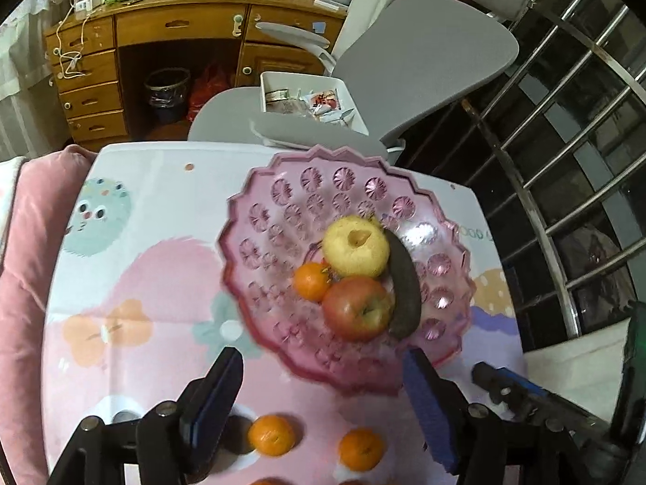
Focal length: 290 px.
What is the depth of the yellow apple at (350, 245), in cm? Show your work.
Physical size ≈ 6.9 cm
Endpoints: (322, 245), (389, 247)
Size in the image = sqrt((389 - 322)^2 + (247 - 245)^2) = 67 px
Distance = focal length * physical size / size in the image = 290 * 6.9 / 67 = 29.9 cm
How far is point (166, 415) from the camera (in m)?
0.072
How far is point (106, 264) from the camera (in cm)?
25.3
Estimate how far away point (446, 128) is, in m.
0.689
